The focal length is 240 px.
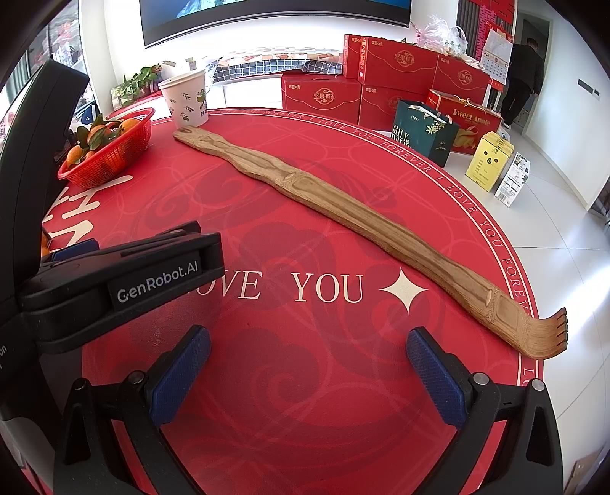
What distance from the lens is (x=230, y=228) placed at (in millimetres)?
158

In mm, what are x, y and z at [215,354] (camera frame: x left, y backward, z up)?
(48, -108, -49)

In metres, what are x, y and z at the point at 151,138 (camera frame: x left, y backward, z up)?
(0.246, -0.275, 0.192)

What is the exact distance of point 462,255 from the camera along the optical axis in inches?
5.68

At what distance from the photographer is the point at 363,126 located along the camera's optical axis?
114.3cm

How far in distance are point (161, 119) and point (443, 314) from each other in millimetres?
520

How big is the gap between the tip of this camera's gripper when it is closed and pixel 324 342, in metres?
0.019

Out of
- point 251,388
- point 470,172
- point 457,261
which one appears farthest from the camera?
point 470,172

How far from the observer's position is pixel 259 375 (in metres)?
0.103

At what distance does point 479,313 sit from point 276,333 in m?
0.118

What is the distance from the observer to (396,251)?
137mm

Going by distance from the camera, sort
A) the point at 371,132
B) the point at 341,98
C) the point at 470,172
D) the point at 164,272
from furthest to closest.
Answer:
the point at 341,98
the point at 470,172
the point at 371,132
the point at 164,272

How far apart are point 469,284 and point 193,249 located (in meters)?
0.151

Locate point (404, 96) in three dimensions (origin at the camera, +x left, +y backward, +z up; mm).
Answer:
(-530, -971, 892)

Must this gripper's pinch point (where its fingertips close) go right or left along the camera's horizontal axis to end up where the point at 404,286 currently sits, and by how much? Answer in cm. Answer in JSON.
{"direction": "right", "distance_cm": 5.7}

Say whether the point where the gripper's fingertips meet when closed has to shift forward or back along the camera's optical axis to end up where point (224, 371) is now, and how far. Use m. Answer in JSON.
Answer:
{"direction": "back", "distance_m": 0.026}

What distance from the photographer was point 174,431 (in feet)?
0.267

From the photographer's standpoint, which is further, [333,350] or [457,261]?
[457,261]

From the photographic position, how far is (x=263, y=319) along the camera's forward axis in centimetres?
12.0

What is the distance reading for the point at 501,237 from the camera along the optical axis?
0.156m

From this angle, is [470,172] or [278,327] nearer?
[278,327]

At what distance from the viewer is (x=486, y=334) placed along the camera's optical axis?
0.358ft

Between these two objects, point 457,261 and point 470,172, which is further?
point 470,172

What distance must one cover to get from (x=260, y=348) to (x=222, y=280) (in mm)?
48

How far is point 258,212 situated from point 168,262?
0.316ft

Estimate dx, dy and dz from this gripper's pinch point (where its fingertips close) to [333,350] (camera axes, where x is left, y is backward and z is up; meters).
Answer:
(-0.012, 0.019, -0.009)

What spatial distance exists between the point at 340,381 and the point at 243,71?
154.4 cm
